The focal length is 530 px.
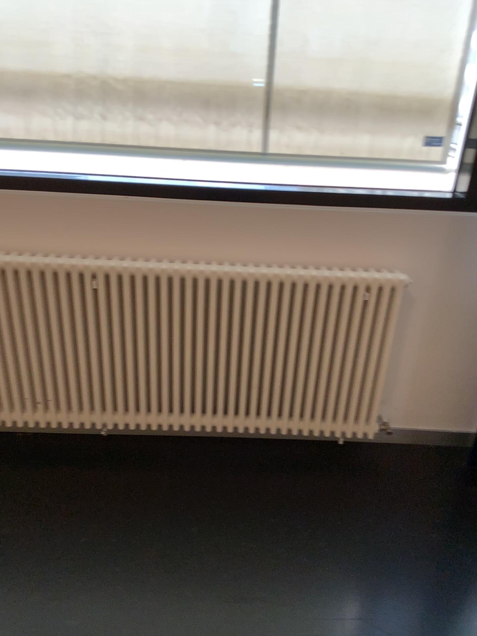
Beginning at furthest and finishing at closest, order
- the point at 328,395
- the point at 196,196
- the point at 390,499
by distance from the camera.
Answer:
1. the point at 328,395
2. the point at 390,499
3. the point at 196,196

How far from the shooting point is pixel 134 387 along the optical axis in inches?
85.4

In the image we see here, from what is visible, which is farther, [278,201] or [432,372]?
[432,372]

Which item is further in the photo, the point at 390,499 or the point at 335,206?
the point at 390,499

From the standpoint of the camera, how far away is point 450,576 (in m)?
1.79

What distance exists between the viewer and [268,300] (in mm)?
2039

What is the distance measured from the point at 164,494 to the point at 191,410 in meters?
0.36

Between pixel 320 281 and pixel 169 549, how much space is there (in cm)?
110

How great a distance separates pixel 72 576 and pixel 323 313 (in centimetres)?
128

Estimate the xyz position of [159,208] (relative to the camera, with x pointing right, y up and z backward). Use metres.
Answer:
(-0.29, 0.38, -1.95)

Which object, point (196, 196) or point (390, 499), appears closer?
point (196, 196)

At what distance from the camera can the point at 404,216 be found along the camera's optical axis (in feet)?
6.62

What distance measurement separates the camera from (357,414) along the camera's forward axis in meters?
2.34

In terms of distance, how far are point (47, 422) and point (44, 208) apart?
89 cm

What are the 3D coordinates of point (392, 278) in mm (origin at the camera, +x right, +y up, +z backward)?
(605, 128, -2057)

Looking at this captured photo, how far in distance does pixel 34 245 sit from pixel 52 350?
1.35ft

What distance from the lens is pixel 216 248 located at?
200cm

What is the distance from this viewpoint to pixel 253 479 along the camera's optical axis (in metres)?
2.15

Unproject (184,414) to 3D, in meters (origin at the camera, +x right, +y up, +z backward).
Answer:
(-0.23, -0.44, -2.23)

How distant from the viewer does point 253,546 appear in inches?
72.6

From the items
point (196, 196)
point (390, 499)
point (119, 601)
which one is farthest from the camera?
point (390, 499)

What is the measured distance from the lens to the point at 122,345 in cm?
210

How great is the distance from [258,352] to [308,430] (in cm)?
44
